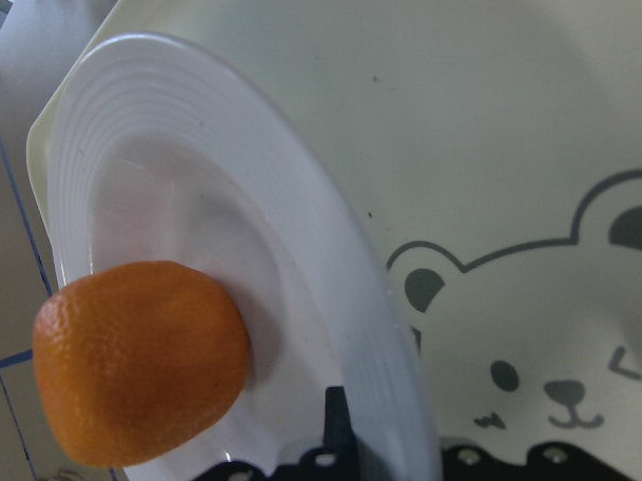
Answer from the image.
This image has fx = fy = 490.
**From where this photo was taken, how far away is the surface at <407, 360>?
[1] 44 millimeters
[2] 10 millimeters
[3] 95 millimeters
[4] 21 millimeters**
[3]

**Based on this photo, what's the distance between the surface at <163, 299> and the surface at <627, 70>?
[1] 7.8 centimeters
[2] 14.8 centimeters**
[2]

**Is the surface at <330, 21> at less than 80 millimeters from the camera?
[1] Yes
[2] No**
[2]

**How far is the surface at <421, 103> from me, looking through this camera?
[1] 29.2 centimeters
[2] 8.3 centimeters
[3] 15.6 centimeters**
[3]

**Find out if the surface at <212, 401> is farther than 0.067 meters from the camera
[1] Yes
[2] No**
[1]

